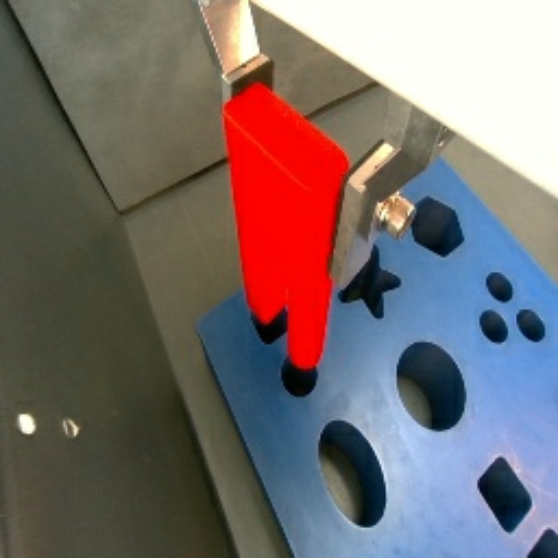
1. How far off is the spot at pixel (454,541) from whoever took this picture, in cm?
17.9cm
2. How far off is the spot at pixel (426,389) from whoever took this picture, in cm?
25.5cm
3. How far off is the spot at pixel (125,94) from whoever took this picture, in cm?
29.9cm
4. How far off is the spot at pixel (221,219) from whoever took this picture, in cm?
32.2cm
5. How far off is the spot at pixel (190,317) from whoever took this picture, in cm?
28.1cm
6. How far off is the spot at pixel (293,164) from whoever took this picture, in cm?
11.4cm
